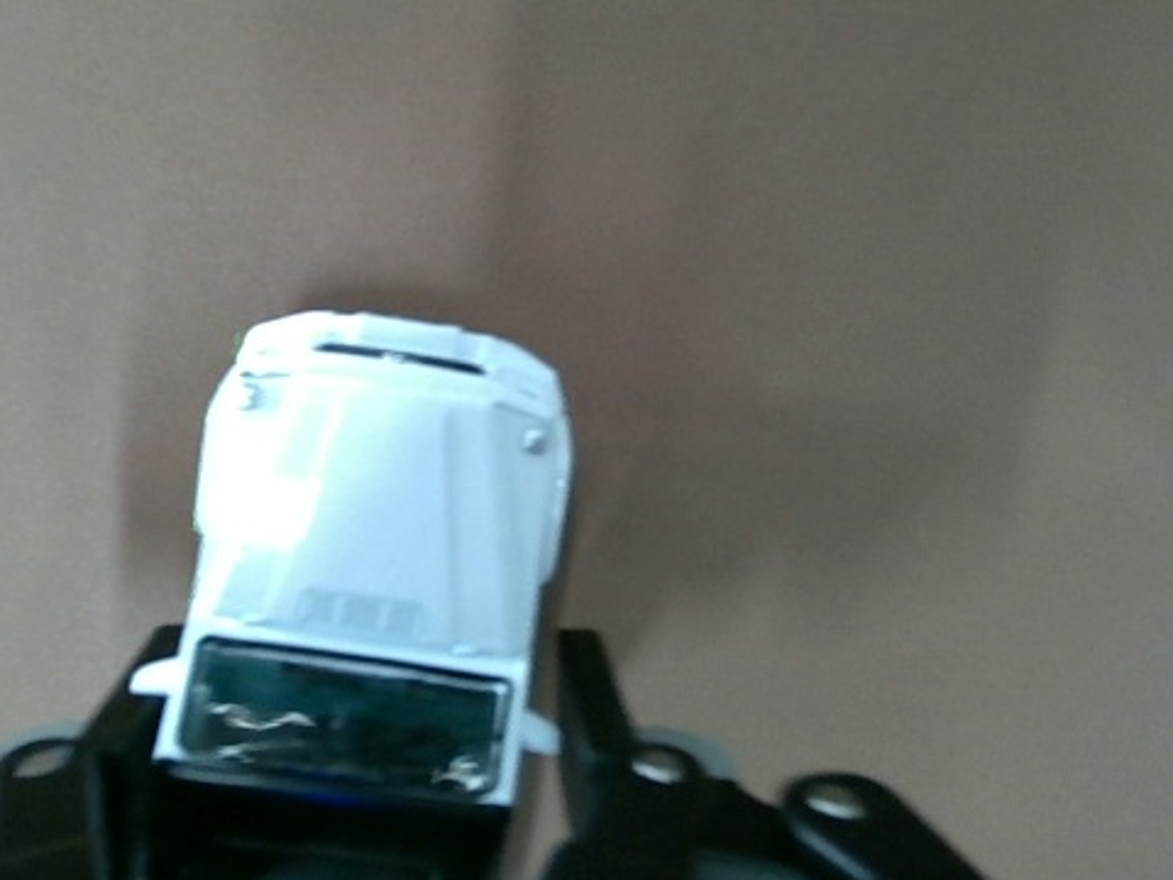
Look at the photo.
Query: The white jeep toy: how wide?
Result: 4.7 cm
